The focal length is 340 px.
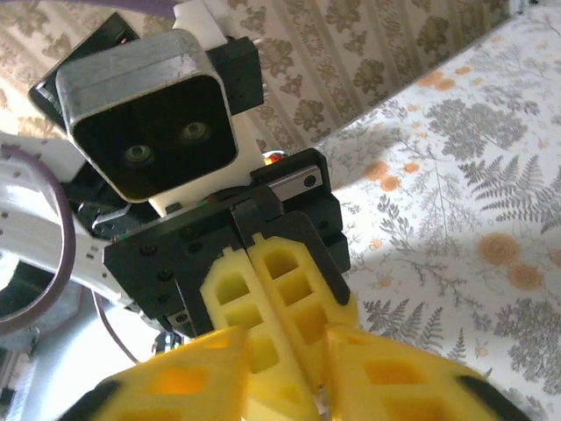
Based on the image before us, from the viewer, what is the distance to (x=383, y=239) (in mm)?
463

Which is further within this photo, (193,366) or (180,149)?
(180,149)

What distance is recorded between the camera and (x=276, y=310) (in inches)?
4.30

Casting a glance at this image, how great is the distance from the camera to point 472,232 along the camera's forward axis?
1.332ft

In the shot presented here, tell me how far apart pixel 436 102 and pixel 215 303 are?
1.892ft

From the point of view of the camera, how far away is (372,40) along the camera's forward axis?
0.644m

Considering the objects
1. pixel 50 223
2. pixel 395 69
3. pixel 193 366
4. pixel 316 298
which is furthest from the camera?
pixel 395 69

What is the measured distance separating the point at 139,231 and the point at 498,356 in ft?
1.137

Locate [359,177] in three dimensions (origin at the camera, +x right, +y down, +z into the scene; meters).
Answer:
(0.124, -0.053, 0.553)

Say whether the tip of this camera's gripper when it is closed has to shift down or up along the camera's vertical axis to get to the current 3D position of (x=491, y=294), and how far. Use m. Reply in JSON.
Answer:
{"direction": "down", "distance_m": 0.053}

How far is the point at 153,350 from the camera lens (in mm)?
546

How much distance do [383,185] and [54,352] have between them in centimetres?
72.6

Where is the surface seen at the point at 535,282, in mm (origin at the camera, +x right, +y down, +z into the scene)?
(256, 74, 343)

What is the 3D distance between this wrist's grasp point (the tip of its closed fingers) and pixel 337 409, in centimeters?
2.2

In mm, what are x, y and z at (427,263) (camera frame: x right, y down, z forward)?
(174, 64, 412)

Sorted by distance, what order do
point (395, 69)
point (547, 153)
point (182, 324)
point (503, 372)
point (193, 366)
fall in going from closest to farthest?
point (193, 366) → point (182, 324) → point (503, 372) → point (547, 153) → point (395, 69)

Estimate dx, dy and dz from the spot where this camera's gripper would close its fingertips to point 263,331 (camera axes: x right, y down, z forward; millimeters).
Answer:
(-7, 2, 12)

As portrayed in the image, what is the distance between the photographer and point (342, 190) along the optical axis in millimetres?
556

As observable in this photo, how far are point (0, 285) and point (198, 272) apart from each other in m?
0.691

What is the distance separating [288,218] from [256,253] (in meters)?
0.018

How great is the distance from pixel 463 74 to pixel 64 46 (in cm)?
64.2

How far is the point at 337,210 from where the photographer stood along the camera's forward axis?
0.165m

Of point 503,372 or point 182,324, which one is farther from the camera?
point 503,372

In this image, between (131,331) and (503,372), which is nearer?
(503,372)

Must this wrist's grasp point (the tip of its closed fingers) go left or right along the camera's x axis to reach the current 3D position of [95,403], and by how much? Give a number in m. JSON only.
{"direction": "left", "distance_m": 0.033}

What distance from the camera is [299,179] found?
0.155 meters

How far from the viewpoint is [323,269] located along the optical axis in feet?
0.379
